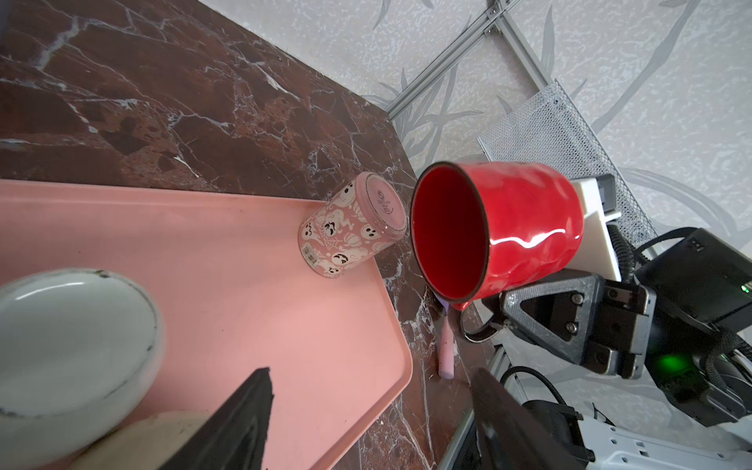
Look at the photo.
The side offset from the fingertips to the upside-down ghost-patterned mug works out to 2.2 cm to the left.
